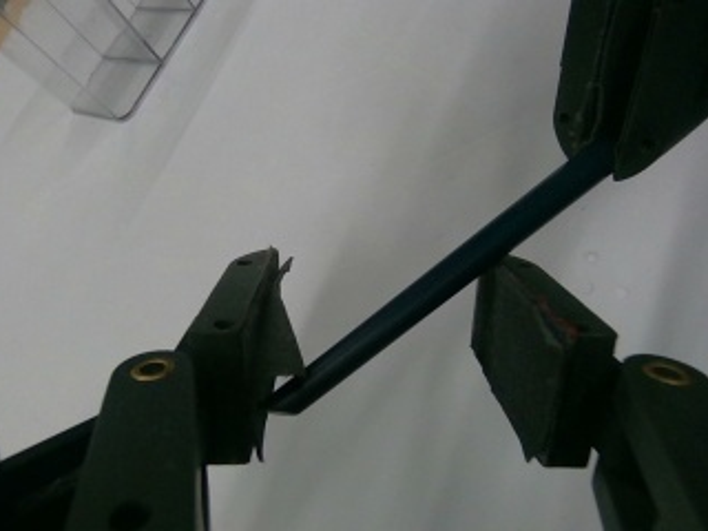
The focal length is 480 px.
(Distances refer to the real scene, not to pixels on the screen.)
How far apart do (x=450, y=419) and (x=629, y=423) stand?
0.420 ft

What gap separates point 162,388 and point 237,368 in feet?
0.043

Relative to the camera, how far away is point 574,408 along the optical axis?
7.5cm

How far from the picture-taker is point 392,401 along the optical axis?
0.193 metres

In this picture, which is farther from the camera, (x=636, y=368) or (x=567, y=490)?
(x=567, y=490)

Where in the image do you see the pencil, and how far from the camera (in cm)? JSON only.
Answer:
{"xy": [439, 282], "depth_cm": 9.7}

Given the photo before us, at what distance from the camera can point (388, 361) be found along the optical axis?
0.208m

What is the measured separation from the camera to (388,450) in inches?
6.97

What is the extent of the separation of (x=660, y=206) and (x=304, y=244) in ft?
0.544

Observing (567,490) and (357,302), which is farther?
(357,302)

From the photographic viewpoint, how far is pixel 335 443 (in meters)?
0.177

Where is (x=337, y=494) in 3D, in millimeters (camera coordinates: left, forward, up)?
(6, 162, -78)

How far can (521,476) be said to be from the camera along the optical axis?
17.4 centimetres

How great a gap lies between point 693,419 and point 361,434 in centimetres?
13.3

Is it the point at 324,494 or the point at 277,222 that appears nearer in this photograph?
the point at 324,494

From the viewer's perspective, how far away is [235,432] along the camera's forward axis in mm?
79

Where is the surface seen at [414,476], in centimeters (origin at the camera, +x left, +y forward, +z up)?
(-2.1, 17.0, -7.5)

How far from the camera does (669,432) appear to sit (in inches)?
2.37
